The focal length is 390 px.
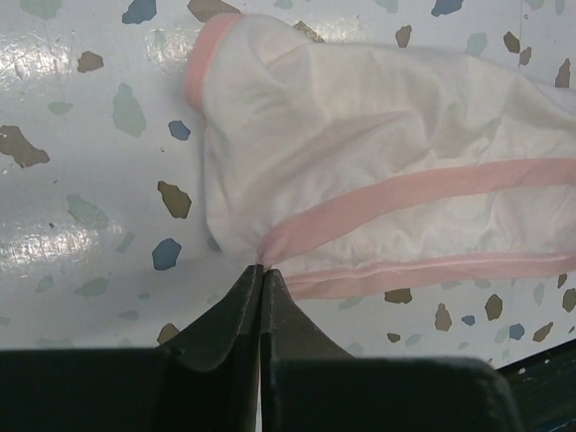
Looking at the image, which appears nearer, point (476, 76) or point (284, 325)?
point (284, 325)

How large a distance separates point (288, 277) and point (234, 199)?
0.049m

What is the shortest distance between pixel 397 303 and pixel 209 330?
0.165 metres

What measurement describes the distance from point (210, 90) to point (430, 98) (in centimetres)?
10.1

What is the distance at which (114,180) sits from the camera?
164mm

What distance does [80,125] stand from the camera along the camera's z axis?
0.155 m

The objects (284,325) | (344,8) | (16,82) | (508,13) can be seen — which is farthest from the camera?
(508,13)

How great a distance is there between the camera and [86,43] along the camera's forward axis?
0.149m

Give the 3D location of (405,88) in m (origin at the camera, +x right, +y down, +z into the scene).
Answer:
(0.055, -0.059, 0.179)

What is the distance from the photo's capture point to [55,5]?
0.469 ft

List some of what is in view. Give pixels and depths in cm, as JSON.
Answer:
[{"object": "underwear", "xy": [387, 139], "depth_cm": 18.1}]

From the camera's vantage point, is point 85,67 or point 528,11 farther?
point 528,11

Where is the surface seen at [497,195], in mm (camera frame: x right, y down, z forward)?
(118, -12, 218)

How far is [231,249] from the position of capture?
181mm

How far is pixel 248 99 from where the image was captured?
0.162m

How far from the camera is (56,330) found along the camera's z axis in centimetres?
17.0

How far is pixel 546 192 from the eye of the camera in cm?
22.9

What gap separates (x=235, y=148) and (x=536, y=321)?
24.5 centimetres
